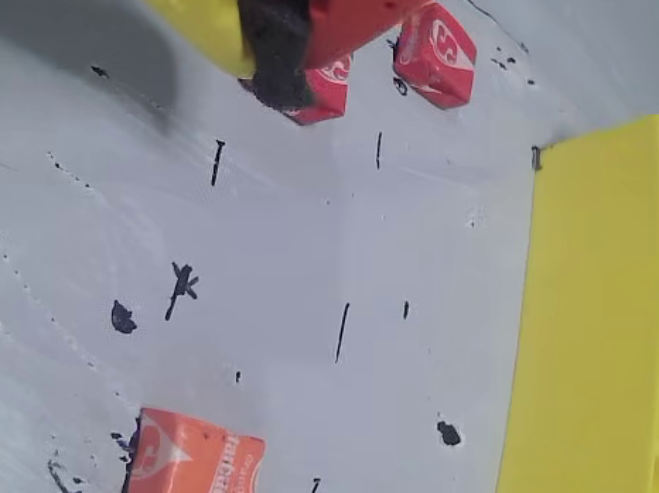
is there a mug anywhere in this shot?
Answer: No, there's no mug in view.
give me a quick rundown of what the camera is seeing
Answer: It's a view onto a pale grey-white surface with scattered black marks and smudges. Two small red packs with white logos sit near the top, one partly hidden behind a dark and red part, and an orange pack with white lettering is at the bottom left. A big yellow area runs down the right side, with another bit of yellow at the top.
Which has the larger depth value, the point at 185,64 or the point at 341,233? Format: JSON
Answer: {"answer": "point at 341,233"}
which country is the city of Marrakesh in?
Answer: Marrakesh is in Morocco.
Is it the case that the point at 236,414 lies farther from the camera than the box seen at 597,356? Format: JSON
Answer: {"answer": false}
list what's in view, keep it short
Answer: Two red packs, an orange pack, a pale marked surface, yellow areas, a dark and red part at the top
